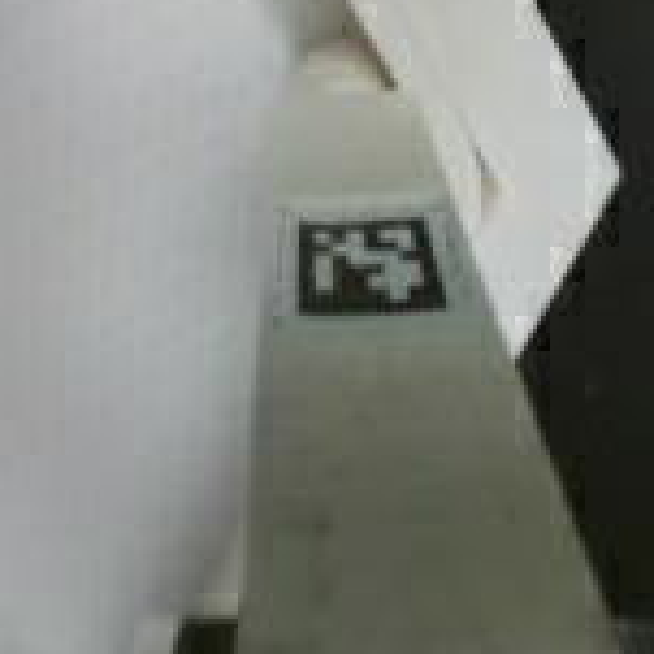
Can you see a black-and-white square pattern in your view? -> Yes, there is one
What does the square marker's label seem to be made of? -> Paper or a printed sticker
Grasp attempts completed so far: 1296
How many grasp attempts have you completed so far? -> 1296 grasp attempts
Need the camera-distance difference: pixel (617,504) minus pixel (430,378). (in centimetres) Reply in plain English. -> The extra depth of pixel (617,504) over pixel (430,378) is 12.9 cm.
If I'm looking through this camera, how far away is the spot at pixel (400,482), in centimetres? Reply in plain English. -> The spot at pixel (400,482) has a depth from the camera of 7.2 cm.
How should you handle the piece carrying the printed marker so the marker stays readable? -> Avoid covering or scratching the marker
